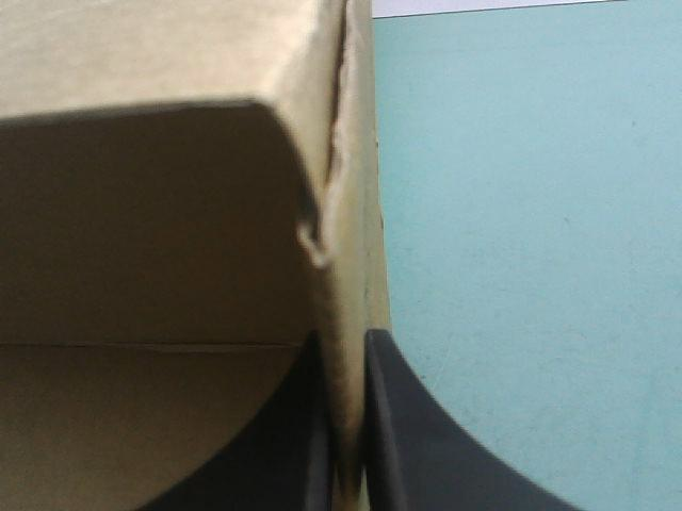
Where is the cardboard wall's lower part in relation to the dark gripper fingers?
Between the two fingers

Estimate the real-world distance between the spot at pixel (589, 116) and the teal-green table cover seen at (512, 213). Give it in millimetres.
94

Is the spot at pixel (670, 224) at less than 600 mm from the camera?
yes

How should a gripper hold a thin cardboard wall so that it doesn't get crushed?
Pinch the wall gently between the fingers, using only light force.

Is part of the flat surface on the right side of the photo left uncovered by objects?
Yes, much of it is bare

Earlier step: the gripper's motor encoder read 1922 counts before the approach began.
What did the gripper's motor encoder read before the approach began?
The encoder read 1922 counts.

